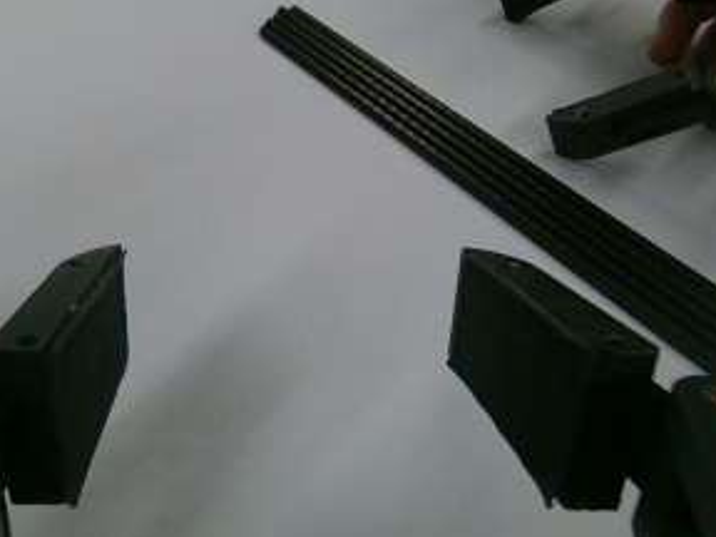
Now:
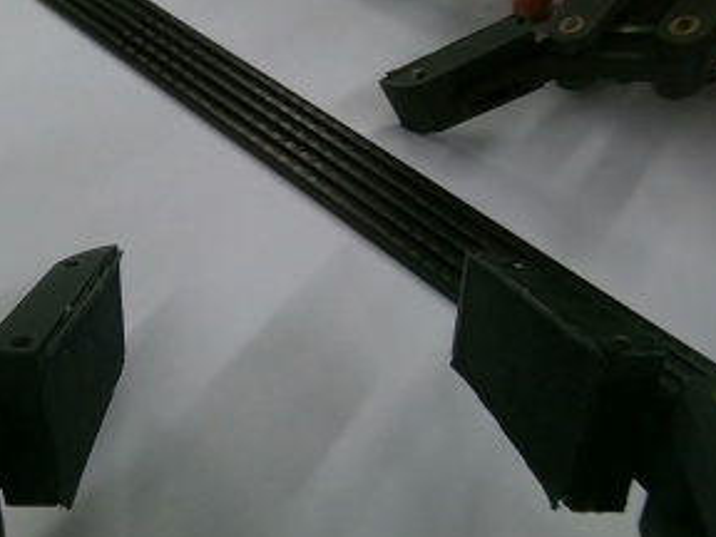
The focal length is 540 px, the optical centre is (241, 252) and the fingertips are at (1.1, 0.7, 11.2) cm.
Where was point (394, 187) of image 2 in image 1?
[555, 202]
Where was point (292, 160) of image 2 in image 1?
[470, 175]
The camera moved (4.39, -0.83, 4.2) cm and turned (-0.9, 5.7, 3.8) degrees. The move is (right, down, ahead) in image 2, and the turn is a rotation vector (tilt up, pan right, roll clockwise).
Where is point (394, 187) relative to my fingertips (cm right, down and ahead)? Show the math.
Same point in image 1: (555, 202)
Lens distortion: small
Corrected for the turn = (555, 202) rotated by (0.9, -5.7, -3.8) degrees = (483, 178)
Shift in x = 483 - 394 = 89 px
Pixels from centre = 483 - 241 = 242 px
Depth = (focal length * move right - pixels from centre * move ahead) / shift = (540 * 4.39 - 242 * 4.2) / 89 = (2370.6 - 1016.4) / 89 = 1354.2 / 89 = 15.2 cm
Right of the camera = (x - centre x) * depth / focal length = (394 - 241) * 15.2 / 540 = 4.3 cm
Down from the camera = (y - centre y) * depth / focal length = (187 - 252) * 15.2 / 540 = -1.8 cm
Offset = (right, down, depth) - fingertips = (4.3, -1.8, 15.2) - (1.1, 0.7, 11.2) = (3.2, -2.5, 4.0) cm
Between the fingers? no
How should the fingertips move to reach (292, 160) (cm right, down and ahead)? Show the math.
Same point in image 1: (470, 175)
Lens distortion: small
Corrected for the turn = (470, 175) rotated by (0.9, -5.7, -3.8) degrees = (404, 156)
Shift in x = 404 - 292 = 112 px
Pixels from centre = 404 - 241 = 163 px
Depth = (focal length * move right - pixels from centre * move ahead) / shift = (540 * 4.39 - 163 * 4.2) / 112 = (2370.6 - 684.6) / 112 = 1686 / 112 = 15.1 cm
Right of the camera = (x - centre x) * depth / focal length = (292 - 241) * 15.1 / 540 = 1.4 cm
Down from the camera = (y - centre y) * depth / focal length = (160 - 252) * 15.1 / 540 = -2.6 cm
Offset = (right, down, depth) - fingertips = (1.4, -2.6, 15.1) - (1.1, 0.7, 11.2) = (0.3, -3.3, 3.9) cm
Between the fingers? no
